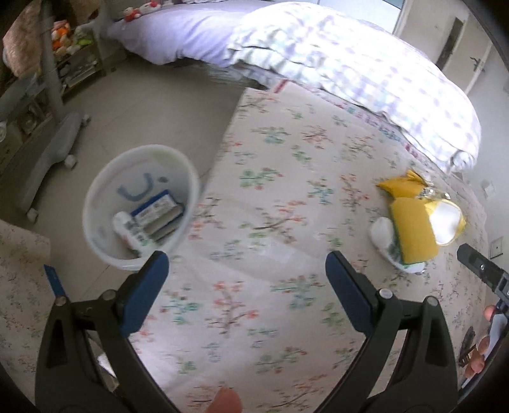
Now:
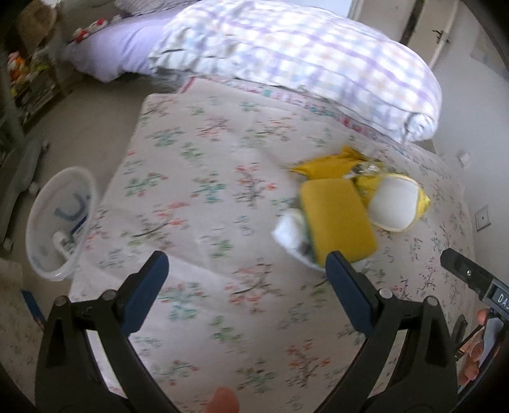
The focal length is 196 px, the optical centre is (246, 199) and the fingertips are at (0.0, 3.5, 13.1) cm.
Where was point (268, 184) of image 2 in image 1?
[363, 194]
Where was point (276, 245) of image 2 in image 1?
[372, 245]
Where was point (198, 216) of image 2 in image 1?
[315, 215]
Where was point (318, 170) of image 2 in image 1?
[397, 188]
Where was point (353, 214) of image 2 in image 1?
[426, 228]
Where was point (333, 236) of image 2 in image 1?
[414, 244]
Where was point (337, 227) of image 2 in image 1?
[416, 237]
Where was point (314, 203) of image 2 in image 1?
[402, 216]
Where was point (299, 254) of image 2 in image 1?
[387, 254]
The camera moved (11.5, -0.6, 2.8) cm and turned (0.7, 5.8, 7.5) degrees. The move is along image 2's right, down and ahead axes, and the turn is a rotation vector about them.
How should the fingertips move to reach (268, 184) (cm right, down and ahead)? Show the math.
Same point in image 1: (363, 194)
Lens distortion: too large to triangulate
Depth by eye ≈ 23.5 cm
Right of the camera ≈ 2.5 cm
Down from the camera ≈ -1.9 cm
From the fingertips = (right, down, depth) - fingertips = (2.5, -1.9, 23.5) - (0.0, 3.5, 13.1) = (2.5, -5.4, 10.4) cm
Between the fingers? no
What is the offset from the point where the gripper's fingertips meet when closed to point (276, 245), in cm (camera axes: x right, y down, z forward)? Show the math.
Same point in image 1: (372, 245)
Lens distortion: too large to triangulate
Depth by eye ≈ 20.2 cm
Right of the camera = (x - centre x) · depth / focal length = (276 - 246) · 20.2 / 196 = 3.1 cm
Down from the camera = (y - centre y) · depth / focal length = (245 - 199) · 20.2 / 196 = 4.7 cm
From the fingertips = (right, down, depth) - fingertips = (3.1, 4.7, 20.2) - (0.0, 3.5, 13.1) = (3.1, 1.2, 7.1) cm
Between the fingers? no
